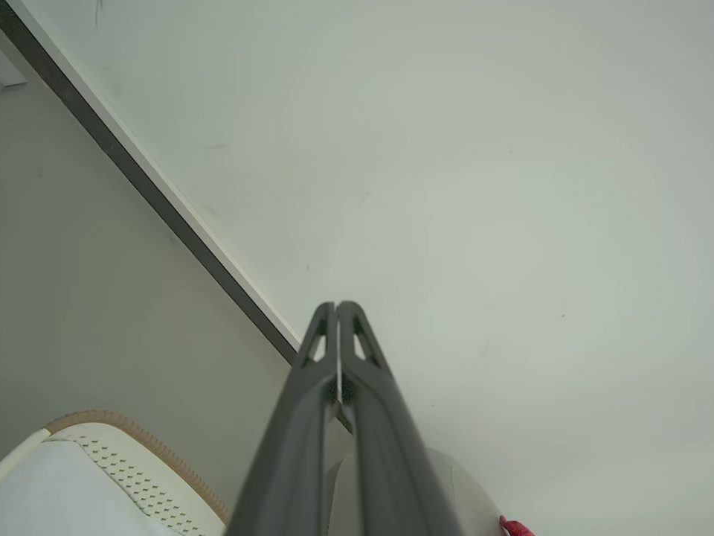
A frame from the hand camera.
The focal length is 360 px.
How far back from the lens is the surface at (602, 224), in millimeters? 629 millimeters
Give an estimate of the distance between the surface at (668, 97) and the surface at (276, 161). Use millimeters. 581 millimeters
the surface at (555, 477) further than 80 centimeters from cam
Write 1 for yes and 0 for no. 1
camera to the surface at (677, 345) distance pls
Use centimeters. 73.7 centimeters
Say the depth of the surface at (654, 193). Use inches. 23.4 inches
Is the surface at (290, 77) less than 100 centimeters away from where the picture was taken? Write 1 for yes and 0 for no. 1
